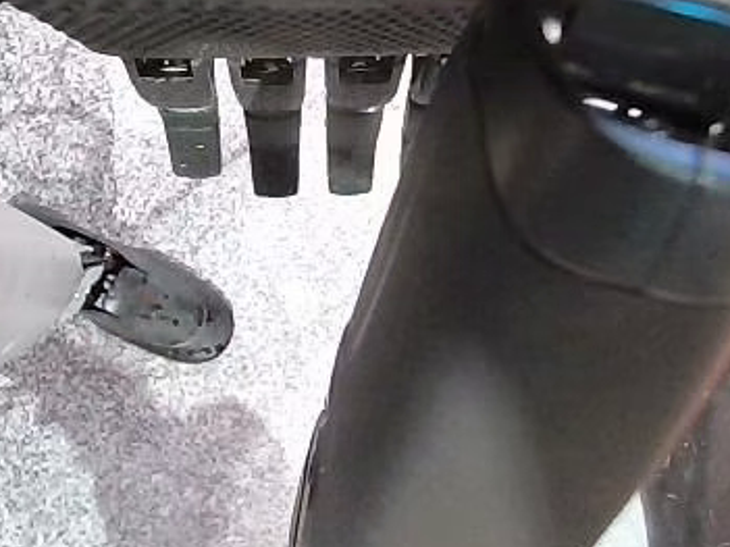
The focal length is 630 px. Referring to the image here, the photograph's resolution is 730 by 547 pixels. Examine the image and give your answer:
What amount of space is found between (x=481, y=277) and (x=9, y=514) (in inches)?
20.26

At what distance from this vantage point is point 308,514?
0.090 metres

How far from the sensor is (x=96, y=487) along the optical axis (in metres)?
0.478

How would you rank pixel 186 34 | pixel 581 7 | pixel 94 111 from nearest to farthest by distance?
1. pixel 581 7
2. pixel 186 34
3. pixel 94 111

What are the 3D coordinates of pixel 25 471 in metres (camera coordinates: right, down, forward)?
(-0.253, 0.147, 0.459)

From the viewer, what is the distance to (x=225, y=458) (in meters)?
0.513

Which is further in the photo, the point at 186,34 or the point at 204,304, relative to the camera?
the point at 204,304

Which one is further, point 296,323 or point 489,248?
point 296,323

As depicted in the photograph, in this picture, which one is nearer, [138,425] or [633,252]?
[633,252]

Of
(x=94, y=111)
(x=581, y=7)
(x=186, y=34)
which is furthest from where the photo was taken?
(x=94, y=111)

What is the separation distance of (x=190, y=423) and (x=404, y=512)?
459mm

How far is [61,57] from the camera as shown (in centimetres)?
44.7

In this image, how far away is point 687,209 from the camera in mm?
49

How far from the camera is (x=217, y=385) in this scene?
508 millimetres

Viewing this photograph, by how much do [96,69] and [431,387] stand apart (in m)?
0.477

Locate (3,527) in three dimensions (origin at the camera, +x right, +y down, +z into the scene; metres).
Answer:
(-0.267, 0.186, 0.455)

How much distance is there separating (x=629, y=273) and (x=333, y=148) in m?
0.132

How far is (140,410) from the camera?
0.487 m

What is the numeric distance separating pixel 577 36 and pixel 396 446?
45mm

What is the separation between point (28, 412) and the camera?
45.7 cm

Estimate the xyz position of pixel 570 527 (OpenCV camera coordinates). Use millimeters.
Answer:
(22, 27, 73)

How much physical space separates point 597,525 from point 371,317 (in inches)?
1.30

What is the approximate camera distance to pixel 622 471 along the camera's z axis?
6.6 cm
